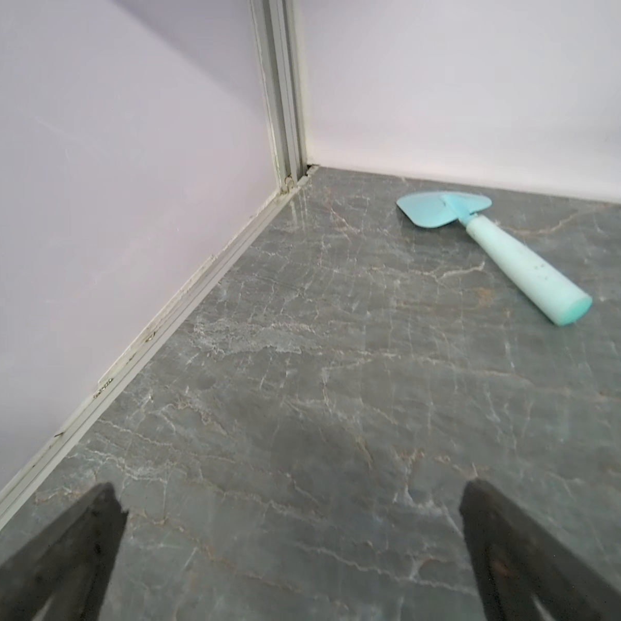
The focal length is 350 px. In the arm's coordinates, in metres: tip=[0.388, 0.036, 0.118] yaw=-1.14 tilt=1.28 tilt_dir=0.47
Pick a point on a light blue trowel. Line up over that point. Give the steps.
Light blue trowel: at (498, 248)
Where the gripper would land: (311, 590)
Gap right in the image ≈ 0.161 m
Gap up in the image ≈ 0.195 m
Image right, in the arm's axes = (cos(yaw), sin(yaw)) = (cos(-1.14), sin(-1.14)) = (0.418, -0.909)
Image up, in the arm's axes = (-sin(yaw), cos(yaw)) = (0.909, 0.418)
Move = gap right × image right + gap up × image up = 0.161 × (0.418, -0.909) + 0.195 × (0.909, 0.418) = (0.245, -0.065) m
New position = tip + move = (0.388, 0.036) + (0.245, -0.065) = (0.633, -0.029) m
Length of the move = √(0.245² + (-0.065)²) = 0.253 m
Lined up already (within 0.02 m)? 0.253 ≥ 0.02, so no
